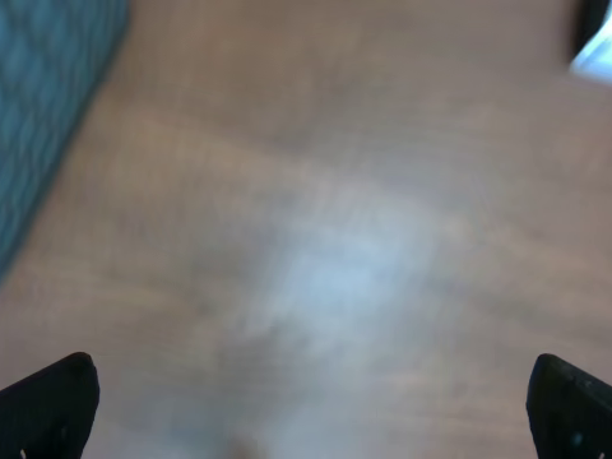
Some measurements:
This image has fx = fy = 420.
what's the real distance the surface at 295,209 to the surface at 393,182
A. 104 millimetres B. 68 millimetres
A.
What's the camera's distance to the surface at 590,124?
A. 812 millimetres B. 456 millimetres
B.
Compute the depth of the surface at 295,209 in camera coordinates.
A. 119 millimetres B. 220 millimetres C. 406 millimetres
C.
How far into the scene is the surface at 361,242, counting from the camera?
A. 408 millimetres B. 681 millimetres
A.
Checking: how far is the surface at 342,226 from the surface at 361,242?
A. 14 millimetres B. 25 millimetres
B.
From the surface at 204,232, how far is the surface at 268,128?
A. 122 millimetres B. 62 millimetres
A.
